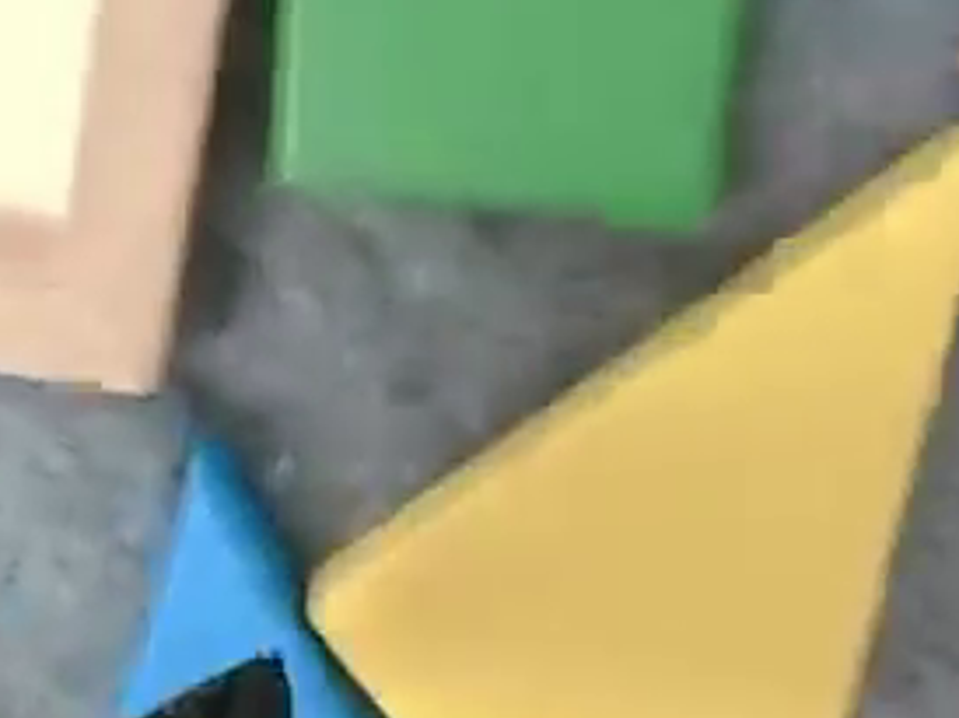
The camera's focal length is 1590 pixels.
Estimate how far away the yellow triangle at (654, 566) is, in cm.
13.8
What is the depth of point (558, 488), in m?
0.134
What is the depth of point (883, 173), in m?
0.133
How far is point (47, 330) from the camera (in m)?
0.129
